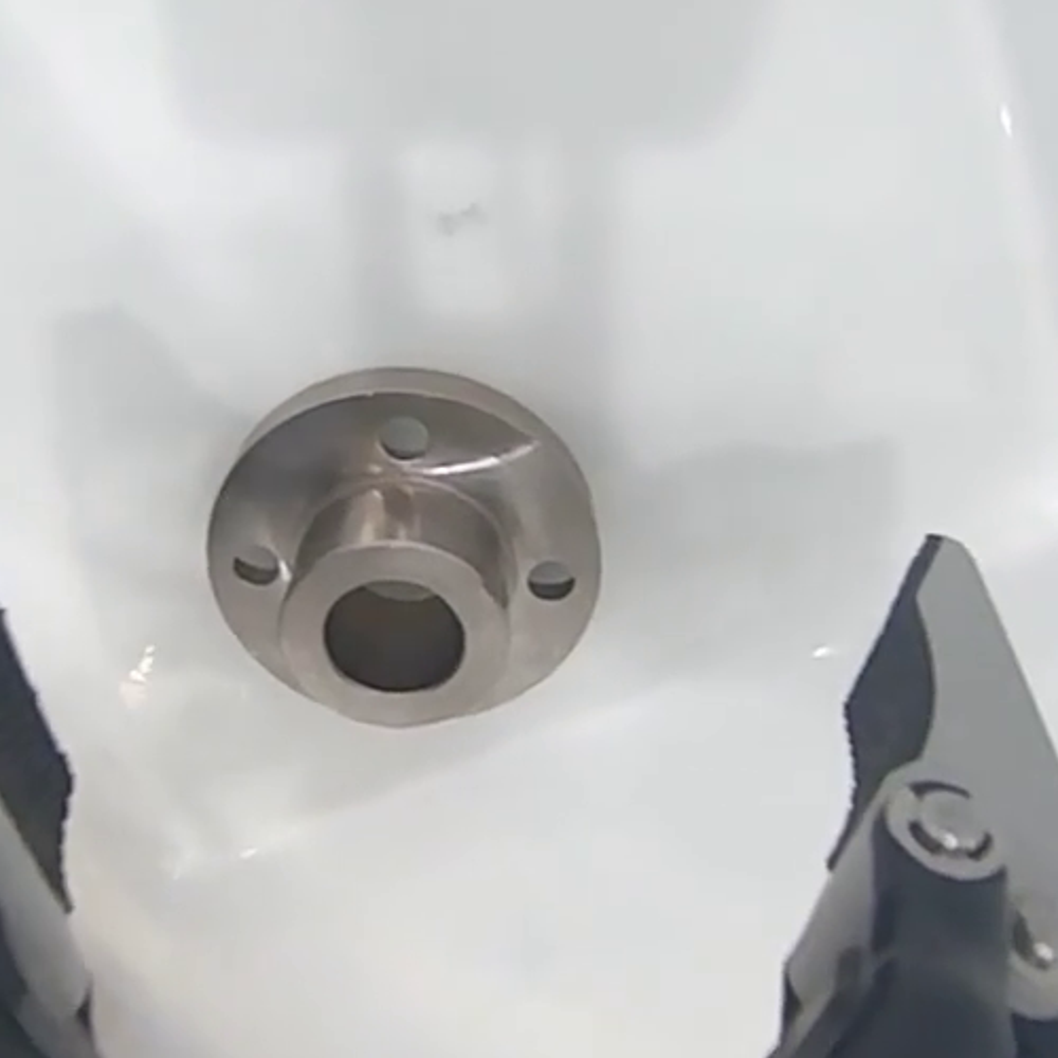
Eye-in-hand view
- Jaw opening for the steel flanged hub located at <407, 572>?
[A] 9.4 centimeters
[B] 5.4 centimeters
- B
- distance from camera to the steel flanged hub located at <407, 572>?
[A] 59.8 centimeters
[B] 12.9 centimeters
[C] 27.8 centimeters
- B
